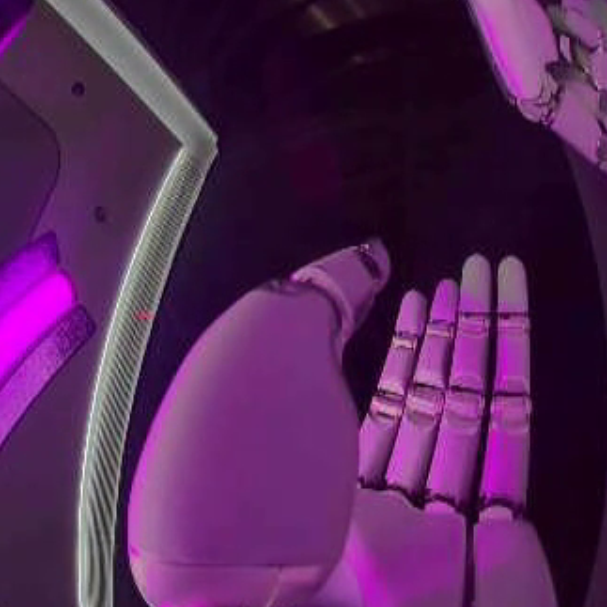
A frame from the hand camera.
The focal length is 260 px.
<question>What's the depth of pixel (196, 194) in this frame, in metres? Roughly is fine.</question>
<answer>Close to 1.57 m.</answer>
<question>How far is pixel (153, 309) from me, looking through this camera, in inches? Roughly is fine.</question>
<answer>I'd say 56 in.</answer>
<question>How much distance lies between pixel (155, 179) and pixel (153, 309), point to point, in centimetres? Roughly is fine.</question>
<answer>It comes to 65 cm.</answer>
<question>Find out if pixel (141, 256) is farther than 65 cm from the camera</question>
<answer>Yes.</answer>
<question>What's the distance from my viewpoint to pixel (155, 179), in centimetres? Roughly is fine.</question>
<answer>Roughly 143 cm from the viewpoint.</answer>
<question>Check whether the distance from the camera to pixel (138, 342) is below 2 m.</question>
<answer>Yes.</answer>
